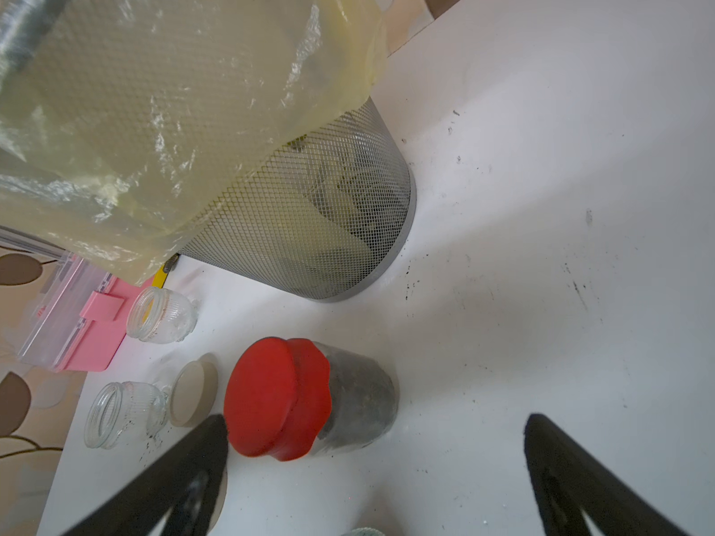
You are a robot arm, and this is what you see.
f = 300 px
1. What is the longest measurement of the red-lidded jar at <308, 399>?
Approximately 13.5 cm.
